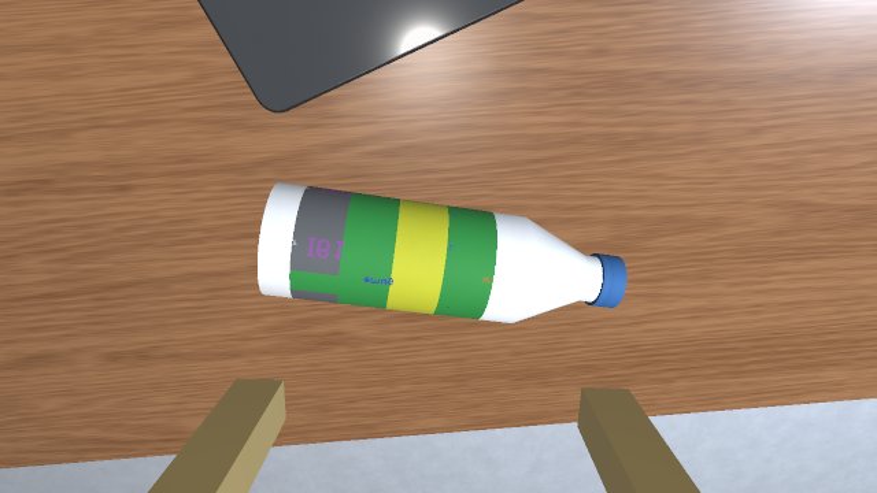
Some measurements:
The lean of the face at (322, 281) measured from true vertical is 82 degrees.
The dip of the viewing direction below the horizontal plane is 62 degrees.
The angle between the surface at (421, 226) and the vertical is 30 degrees.
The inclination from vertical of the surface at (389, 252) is 61 degrees.
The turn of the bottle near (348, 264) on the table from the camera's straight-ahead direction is 76 degrees.
